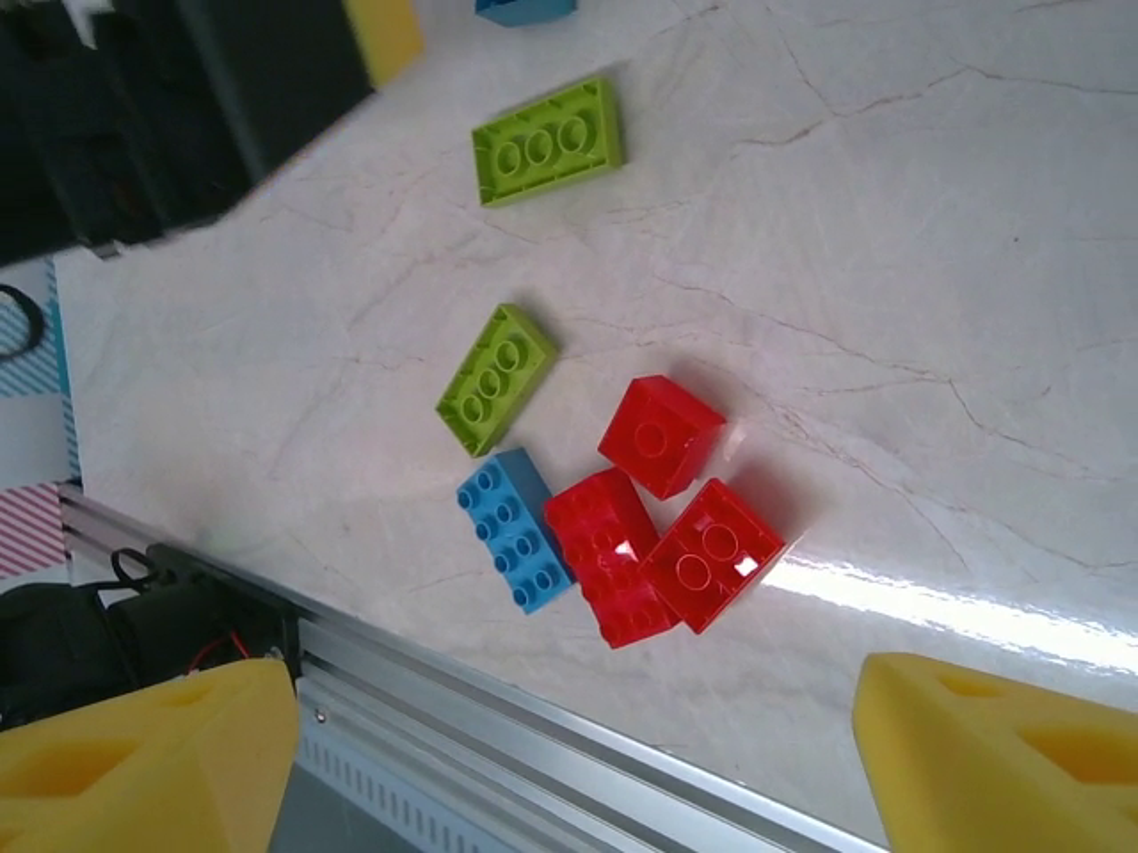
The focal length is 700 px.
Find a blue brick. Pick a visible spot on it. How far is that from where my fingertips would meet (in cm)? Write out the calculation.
Where the fingertips would meet: at (571, 692), depth ≈ 9.3 cm
Blue brick: at (518, 526), depth ≈ 29.3 cm
Ahead = object depth − fingertip depth = 29.3 − 9.3 = 20.0 cm
Right of the fingertips ≈ -1.9 cm
Down from the fingertips ≈ 0.6 cm
Straight-line distance = √(ahead² + right² + down²) = √(20.0² + (-1.9)² + 0.6²) = 20.1 cm
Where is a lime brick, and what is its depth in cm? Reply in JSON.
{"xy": [500, 377], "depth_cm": 29.6}
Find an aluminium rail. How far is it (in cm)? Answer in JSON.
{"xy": [447, 695], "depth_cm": 36.7}
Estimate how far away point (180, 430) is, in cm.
51.0
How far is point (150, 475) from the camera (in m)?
0.552
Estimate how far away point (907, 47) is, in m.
0.198
